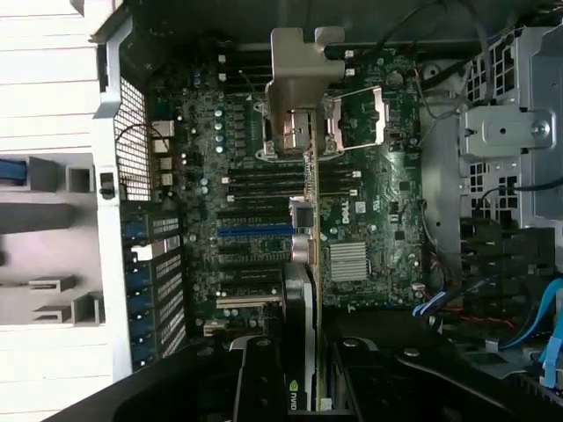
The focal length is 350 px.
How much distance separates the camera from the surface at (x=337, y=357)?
Roughly 103 millimeters
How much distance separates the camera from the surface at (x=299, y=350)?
Roughly 129 millimeters
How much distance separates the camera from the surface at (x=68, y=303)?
Roughly 417 millimeters
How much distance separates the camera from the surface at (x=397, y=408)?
Roughly 72 millimeters
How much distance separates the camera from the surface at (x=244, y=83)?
Roughly 399 millimeters
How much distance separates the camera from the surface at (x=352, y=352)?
Roughly 102 millimeters
